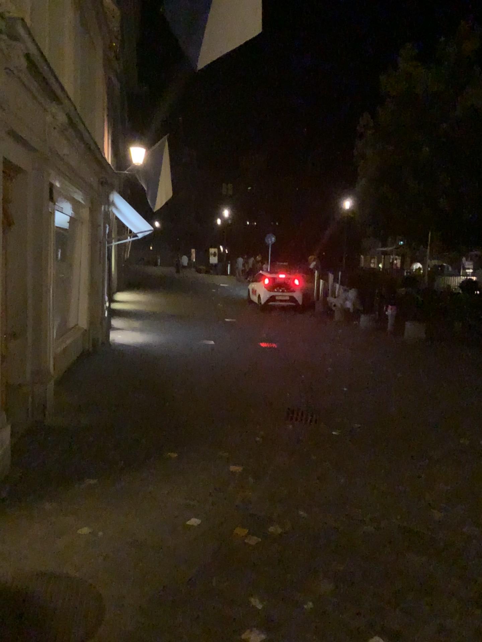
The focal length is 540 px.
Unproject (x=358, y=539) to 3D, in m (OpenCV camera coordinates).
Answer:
(0.71, 1.35, 3.21)

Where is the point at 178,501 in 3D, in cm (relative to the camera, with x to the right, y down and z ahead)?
(-42, 127, 363)

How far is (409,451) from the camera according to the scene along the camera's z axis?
4.89 m

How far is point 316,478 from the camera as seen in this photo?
4.17 meters

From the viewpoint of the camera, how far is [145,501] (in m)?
3.59

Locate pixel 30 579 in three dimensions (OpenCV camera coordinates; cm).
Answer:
(-103, 131, 264)

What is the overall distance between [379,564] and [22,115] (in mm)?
4036

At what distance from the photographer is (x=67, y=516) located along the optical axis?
3.31 m

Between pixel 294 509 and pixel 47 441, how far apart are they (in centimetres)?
232

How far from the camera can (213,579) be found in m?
2.73

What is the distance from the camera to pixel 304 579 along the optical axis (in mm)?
2771

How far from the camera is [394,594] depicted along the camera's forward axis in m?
2.67

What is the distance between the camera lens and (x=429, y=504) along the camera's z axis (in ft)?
12.3

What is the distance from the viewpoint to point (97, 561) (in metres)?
2.82
